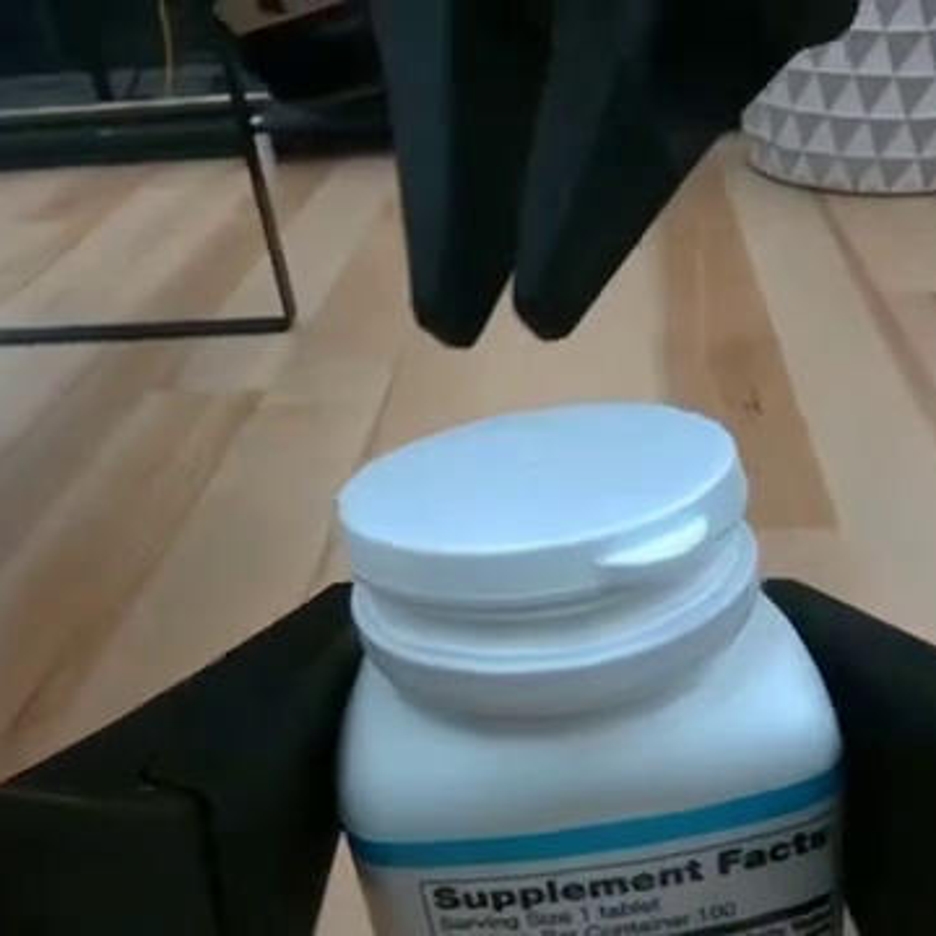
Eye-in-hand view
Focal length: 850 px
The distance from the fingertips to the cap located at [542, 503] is 0.038 meters.
